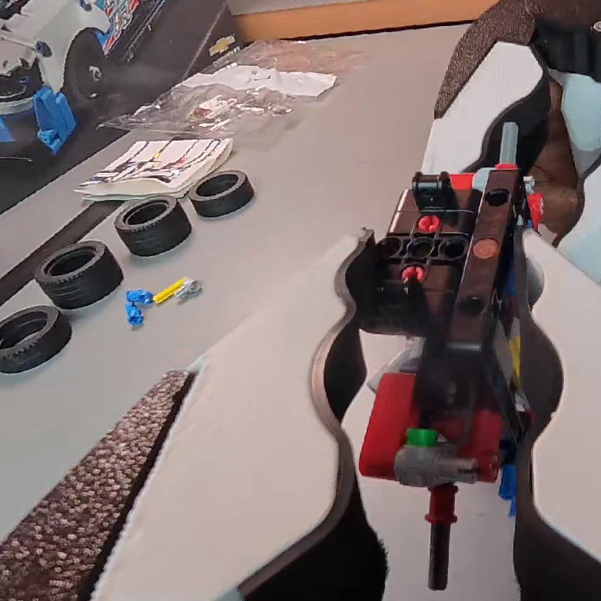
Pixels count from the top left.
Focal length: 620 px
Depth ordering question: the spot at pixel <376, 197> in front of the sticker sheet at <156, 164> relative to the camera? Yes.
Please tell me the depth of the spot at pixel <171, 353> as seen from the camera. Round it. Around 0.36 m.
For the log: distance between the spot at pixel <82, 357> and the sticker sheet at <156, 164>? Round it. Around 0.22 m.
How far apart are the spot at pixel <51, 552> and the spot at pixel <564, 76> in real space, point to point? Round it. Around 0.22 m.
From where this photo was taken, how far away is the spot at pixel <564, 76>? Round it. Around 0.21 m.
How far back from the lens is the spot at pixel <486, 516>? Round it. Around 0.22 m.
